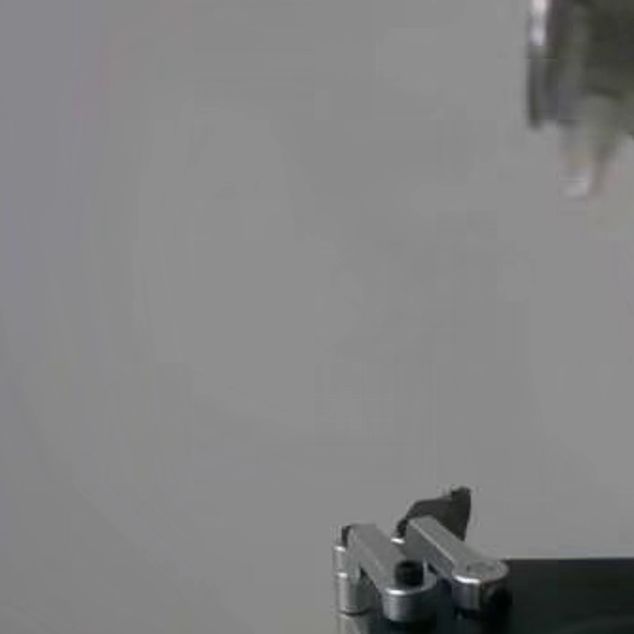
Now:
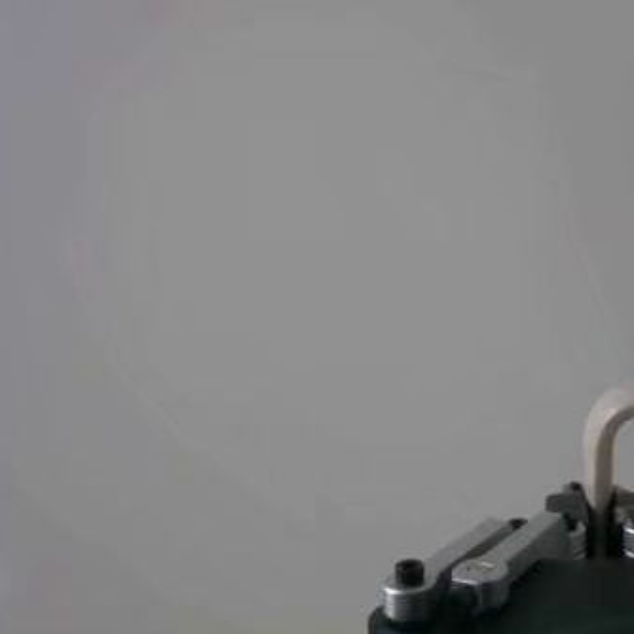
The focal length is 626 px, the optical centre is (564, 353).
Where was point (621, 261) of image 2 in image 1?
[320, 260]
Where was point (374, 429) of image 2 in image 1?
[23, 389]
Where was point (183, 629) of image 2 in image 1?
out of view
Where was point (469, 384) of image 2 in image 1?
[147, 353]
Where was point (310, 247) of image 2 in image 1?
out of view
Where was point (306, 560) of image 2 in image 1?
out of view
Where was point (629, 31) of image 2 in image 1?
[358, 68]
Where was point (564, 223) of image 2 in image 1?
[272, 215]
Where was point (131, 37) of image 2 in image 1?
out of view
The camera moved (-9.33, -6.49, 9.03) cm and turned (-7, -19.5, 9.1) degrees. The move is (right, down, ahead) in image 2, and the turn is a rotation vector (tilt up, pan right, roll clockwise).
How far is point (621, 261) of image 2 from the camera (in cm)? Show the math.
In image 1: (320, 260)
Lens distortion: small
With the camera's turn undone = (320, 260) rotated by (7, 19.5, -9.1) degrees = (524, 211)
Shift in x = 524 - 621 = -97 px
Pixels from centre = 524 - 564 = -40 px
Depth = (focal length × move right - pixels from centre × move ahead) / shift = (626 × (-9.33) - (-40) × 9.03) / (-97) = (-5840.58 - (-361.2)) / (-97) = -5479.38 / (-97) = 56.5 cm
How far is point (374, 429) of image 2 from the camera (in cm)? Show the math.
In image 1: (23, 389)
Lens distortion: too large to triangulate
Depth ≈ 67.4 cm
